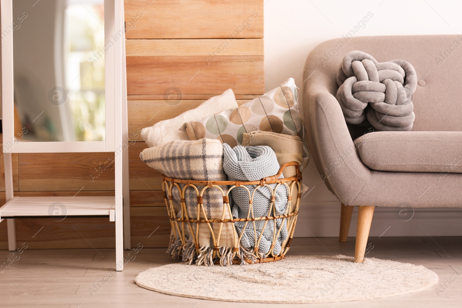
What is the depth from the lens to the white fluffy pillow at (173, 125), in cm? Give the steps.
Edge pixels: (146, 142), (236, 101)
Actual size parallel to the image plane ≈ 35.7 cm
Size in the image = √((236 − 146)² + (142 − 101)²) = 99 px
Focal length ≈ 1190 px
Depth = focal length × actual size ÷ size in the image = 1190 × 35.7 ÷ 99 = 429.1 cm
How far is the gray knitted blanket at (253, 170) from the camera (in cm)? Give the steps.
Edge pixels: (245, 146), (266, 254)
Actual size parallel to the image plane ≈ 37.0 cm
Size in the image = √((266 − 245)² + (254 − 146)²) = 110 px
Depth = focal length × actual size ÷ size in the image = 1190 × 37.0 ÷ 110 = 400.3 cm
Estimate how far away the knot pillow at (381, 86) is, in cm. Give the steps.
Edge pixels: (336, 83), (417, 83)
Actual size parallel to the image plane ≈ 28.3 cm
Size in the image = 417 − 336 = 81 px
Depth = focal length × actual size ÷ size in the image = 1190 × 28.3 ÷ 81 = 415.8 cm
